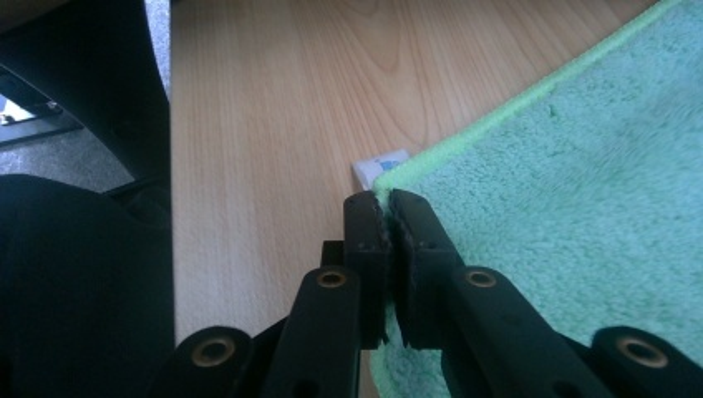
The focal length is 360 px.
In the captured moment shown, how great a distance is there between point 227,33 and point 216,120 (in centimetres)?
5.2

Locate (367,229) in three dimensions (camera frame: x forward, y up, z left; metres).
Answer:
(0.080, -0.007, -0.004)

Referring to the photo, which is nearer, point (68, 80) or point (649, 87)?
point (649, 87)

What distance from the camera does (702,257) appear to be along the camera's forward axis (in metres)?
0.094

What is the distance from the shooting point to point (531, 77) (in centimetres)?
14.7

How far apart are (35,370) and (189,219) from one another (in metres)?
0.075

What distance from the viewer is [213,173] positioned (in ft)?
0.474

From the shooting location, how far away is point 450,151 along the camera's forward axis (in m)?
0.107

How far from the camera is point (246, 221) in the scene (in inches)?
5.28

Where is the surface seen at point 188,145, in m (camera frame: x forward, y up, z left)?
(0.151, 0.023, 0.068)

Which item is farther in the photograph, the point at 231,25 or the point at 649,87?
the point at 231,25

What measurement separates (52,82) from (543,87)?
0.981ft

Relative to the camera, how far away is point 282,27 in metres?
0.174

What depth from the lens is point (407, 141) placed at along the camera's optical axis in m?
0.140

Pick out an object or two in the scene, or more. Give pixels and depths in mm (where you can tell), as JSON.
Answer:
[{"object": "cloth", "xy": [582, 184], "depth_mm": 97}, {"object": "small white tag", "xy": [378, 166]}]

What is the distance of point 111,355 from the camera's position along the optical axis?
0.431 feet

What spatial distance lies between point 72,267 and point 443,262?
15.4cm

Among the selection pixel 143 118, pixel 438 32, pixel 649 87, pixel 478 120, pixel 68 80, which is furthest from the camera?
pixel 143 118
